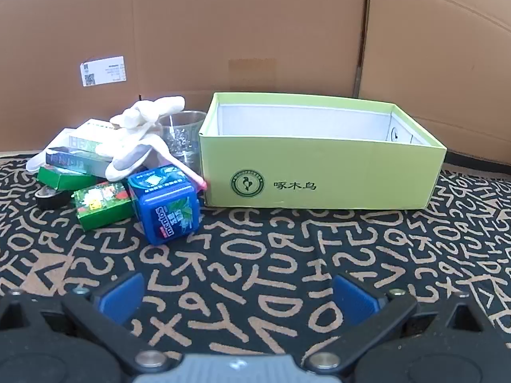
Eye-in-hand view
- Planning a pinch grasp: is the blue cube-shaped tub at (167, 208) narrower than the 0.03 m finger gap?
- Nope
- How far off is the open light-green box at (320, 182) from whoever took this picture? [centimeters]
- Approximately 30.9 cm
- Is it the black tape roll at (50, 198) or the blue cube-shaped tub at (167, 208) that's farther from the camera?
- The black tape roll
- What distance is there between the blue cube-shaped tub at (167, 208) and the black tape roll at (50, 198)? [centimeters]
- Approximately 17.4 cm
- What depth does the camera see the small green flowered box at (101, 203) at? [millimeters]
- Approximately 302 mm
